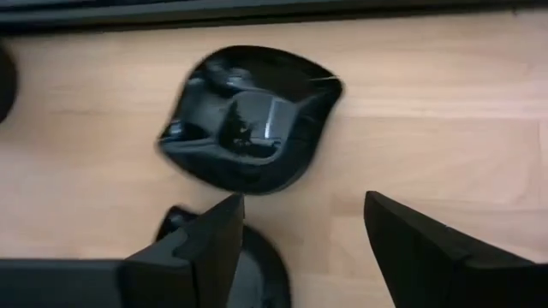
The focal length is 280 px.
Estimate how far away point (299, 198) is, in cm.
16.8
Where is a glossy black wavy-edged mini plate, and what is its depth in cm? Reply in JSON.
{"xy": [241, 136], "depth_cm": 14.9}
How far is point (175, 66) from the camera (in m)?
0.20
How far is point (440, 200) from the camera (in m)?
0.15
